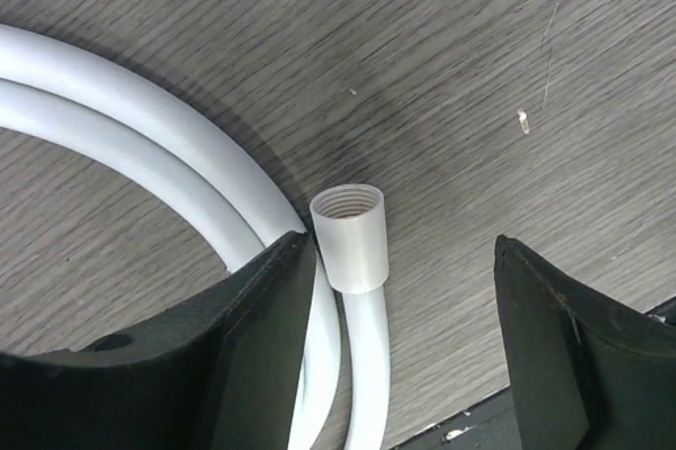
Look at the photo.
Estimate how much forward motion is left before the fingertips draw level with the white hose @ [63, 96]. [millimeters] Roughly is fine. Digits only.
28
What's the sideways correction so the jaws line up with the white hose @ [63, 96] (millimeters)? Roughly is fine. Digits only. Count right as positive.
-94
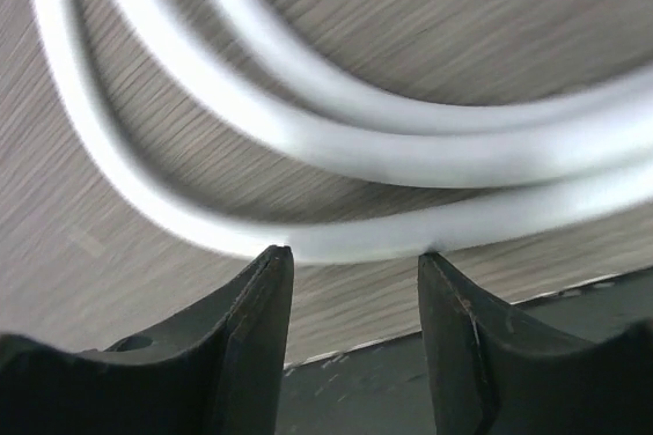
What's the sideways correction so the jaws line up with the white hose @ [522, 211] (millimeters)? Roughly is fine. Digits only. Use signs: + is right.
50
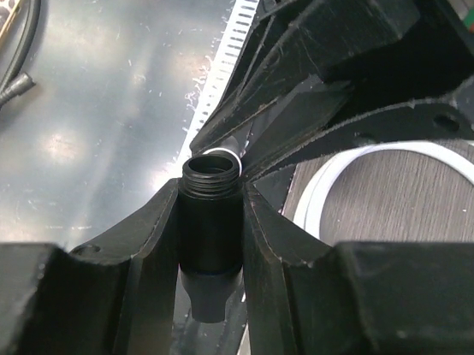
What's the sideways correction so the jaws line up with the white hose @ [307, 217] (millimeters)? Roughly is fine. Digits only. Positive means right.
93
